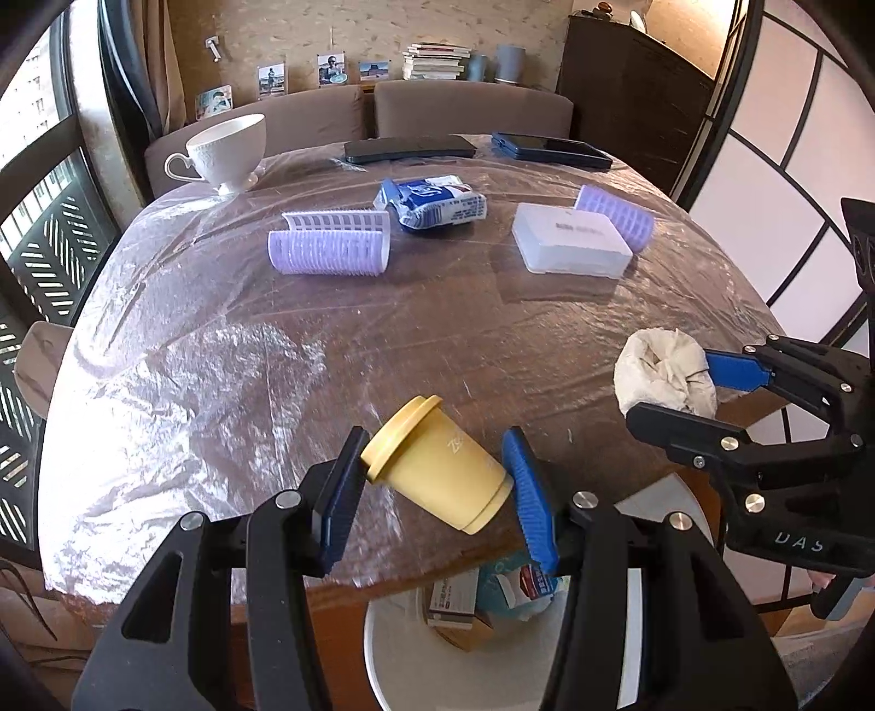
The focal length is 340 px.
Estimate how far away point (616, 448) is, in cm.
14.7
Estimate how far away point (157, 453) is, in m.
0.12
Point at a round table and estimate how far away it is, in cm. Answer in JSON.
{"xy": [274, 356], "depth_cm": 16.3}
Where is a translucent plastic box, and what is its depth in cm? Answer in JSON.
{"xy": [572, 241], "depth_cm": 19.9}
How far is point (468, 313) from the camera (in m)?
0.19
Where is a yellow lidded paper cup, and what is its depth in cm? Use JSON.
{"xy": [438, 465], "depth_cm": 10.4}
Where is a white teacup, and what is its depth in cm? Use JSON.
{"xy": [227, 151], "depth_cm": 21.6}
